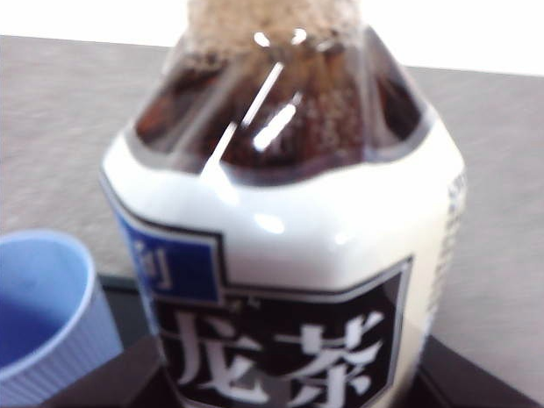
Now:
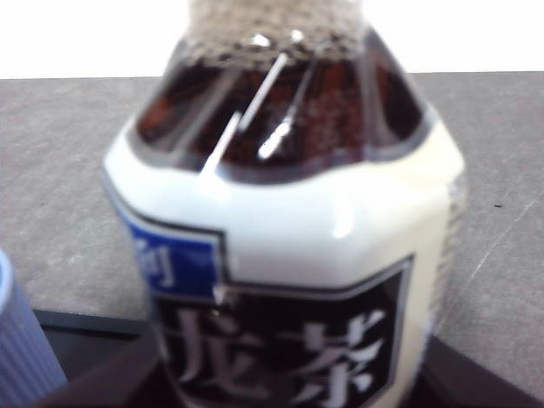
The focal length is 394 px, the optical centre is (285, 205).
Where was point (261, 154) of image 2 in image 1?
moved
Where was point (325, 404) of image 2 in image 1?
moved
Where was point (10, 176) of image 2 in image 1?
[18, 146]
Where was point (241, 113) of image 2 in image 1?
moved
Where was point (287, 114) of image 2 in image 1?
moved
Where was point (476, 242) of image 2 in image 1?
hidden
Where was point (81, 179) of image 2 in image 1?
[85, 153]
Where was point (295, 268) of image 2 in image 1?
moved
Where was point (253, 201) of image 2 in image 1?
moved
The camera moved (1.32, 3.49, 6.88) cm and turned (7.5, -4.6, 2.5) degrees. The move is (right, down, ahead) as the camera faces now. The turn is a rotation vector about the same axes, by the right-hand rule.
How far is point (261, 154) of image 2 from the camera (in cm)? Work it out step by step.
Match in image 1: it moved, so can't triangulate
Estimated depth ≈ 4.2 cm
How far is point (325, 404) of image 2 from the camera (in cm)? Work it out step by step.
Match in image 1: it moved, so can't triangulate
Estimated depth ≈ 4.7 cm
